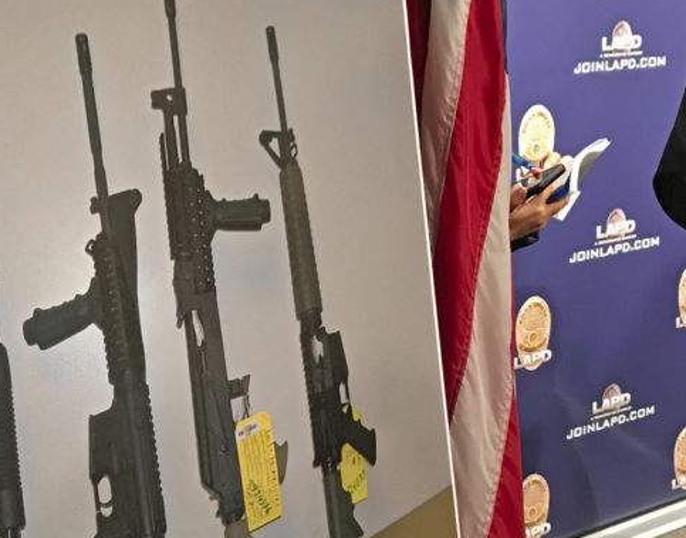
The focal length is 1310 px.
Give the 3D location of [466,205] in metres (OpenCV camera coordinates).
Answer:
(0.16, -0.08, 1.72)

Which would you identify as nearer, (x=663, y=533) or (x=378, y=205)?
(x=378, y=205)

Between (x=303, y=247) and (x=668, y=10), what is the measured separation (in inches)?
94.5

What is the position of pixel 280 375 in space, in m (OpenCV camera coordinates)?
(-0.06, 0.10, 1.26)

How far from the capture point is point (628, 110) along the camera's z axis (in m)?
3.43

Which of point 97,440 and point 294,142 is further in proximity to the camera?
point 294,142

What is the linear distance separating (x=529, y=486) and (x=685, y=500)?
0.66m

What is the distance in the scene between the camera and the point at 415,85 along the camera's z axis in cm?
176

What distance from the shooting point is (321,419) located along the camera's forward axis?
1.32 m

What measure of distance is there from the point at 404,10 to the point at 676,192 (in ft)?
2.26

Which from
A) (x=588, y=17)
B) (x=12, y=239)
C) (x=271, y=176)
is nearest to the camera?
(x=12, y=239)

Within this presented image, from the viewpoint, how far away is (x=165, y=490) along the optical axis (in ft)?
3.68

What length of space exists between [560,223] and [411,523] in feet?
6.60

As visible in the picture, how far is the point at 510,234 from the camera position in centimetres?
189

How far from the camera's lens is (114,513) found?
1072mm

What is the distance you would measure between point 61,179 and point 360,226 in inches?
16.4

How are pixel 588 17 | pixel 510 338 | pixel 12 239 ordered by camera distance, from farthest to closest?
pixel 588 17
pixel 510 338
pixel 12 239

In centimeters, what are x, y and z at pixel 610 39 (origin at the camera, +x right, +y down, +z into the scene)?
(66, -57, 332)

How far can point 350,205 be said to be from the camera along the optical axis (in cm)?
138

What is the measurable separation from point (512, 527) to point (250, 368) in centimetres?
66

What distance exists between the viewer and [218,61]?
1.21m

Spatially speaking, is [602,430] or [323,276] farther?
[602,430]

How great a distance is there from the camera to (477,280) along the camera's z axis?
174 cm
